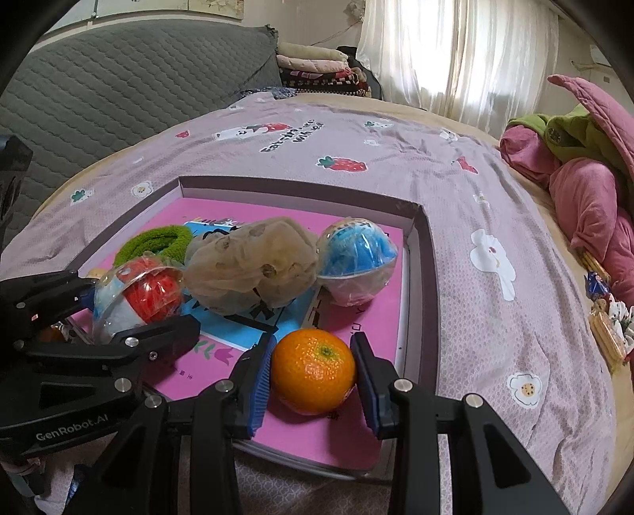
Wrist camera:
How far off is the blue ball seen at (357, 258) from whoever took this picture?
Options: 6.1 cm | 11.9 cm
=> 11.9 cm
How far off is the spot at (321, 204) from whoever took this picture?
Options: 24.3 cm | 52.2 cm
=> 24.3 cm
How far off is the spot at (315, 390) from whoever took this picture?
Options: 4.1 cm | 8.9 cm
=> 8.9 cm
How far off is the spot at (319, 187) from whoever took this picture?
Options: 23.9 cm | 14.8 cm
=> 23.9 cm
